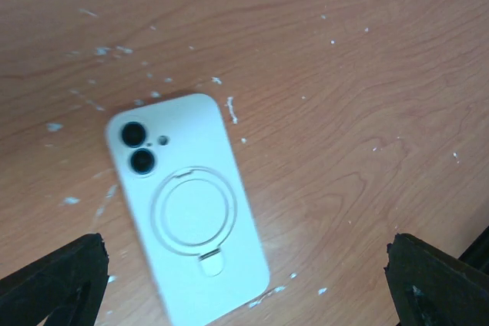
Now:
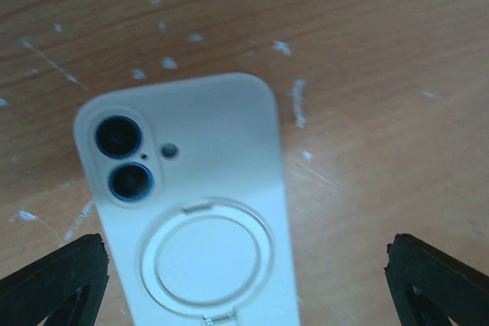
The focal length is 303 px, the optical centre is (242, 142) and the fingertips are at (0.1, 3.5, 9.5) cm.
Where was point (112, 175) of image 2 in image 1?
[131, 158]
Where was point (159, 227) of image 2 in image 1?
[162, 189]
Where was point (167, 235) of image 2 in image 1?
[168, 194]
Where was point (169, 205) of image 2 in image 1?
[167, 174]
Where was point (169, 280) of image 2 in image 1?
[172, 228]
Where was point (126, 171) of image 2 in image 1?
[139, 154]
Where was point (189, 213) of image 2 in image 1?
[179, 177]
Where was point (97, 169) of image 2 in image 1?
[121, 155]
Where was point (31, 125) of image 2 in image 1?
[75, 138]
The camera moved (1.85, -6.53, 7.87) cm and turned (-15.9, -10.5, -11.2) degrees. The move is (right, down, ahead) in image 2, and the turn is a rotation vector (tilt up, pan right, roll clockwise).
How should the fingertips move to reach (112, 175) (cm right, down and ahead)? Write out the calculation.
In image 1: (131, 158)
Lens distortion: small
With the camera's turn undone = (131, 158) rotated by (15.9, 10.5, 11.2) degrees = (195, 58)
Disparity in y = 58 - 175 = -117 px
Pixels from centre = 58 - 142 = -84 px
Depth = (focal length * move down - pixels from centre * move ahead) / disparity = (303 * (-6.53) - (-84) * 7.87) / (-117) = (-1978.59 - (-661.08)) / (-117) = -1317.51 / (-117) = 11.3 cm
Right of the camera = (x - centre x) * depth / focal length = (112 - 242) * 11.3 / 303 = -4.8 cm
Down from the camera = (y - centre y) * depth / focal length = (175 - 142) * 11.3 / 303 = 1.2 cm
Offset = (right, down, depth) - fingertips = (-4.8, 1.2, 11.3) - (0.1, 3.5, 9.5) = (-4.9, -2.3, 1.8) cm
If I closed now, would that point be between the fingertips? no
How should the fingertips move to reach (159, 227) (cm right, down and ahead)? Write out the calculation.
In image 1: (162, 189)
Lens distortion: small
With the camera's turn undone = (162, 189) rotated by (15.9, 10.5, 11.2) degrees = (220, 94)
Disparity in y = 94 - 227 = -133 px
Pixels from centre = 94 - 142 = -48 px
Depth = (focal length * move down - pixels from centre * move ahead) / disparity = (303 * (-6.53) - (-48) * 7.87) / (-133) = (-1978.59 - (-377.76)) / (-133) = -1600.83 / (-133) = 12.0 cm
Right of the camera = (x - centre x) * depth / focal length = (159 - 242) * 12.0 / 303 = -3.3 cm
Down from the camera = (y - centre y) * depth / focal length = (227 - 142) * 12.0 / 303 = 3.4 cm
Offset = (right, down, depth) - fingertips = (-3.3, 3.4, 12.0) - (0.1, 3.5, 9.5) = (-3.4, -0.1, 2.5) cm
If I closed now, would that point be between the fingertips? no
